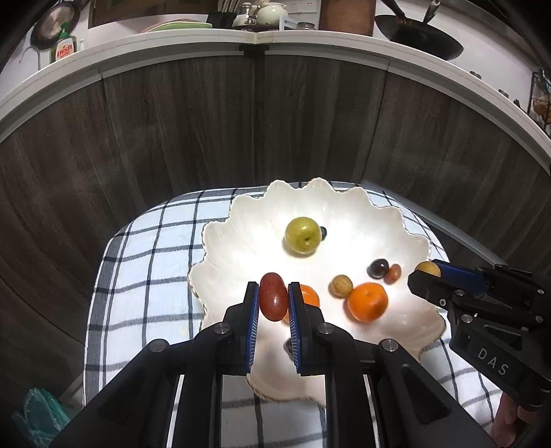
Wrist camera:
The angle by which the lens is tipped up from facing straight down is 47°.
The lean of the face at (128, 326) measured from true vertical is 90°.
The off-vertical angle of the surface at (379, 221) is 31°.
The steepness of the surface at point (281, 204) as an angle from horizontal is 48°.
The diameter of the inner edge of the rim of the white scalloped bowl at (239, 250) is 26.4 cm.
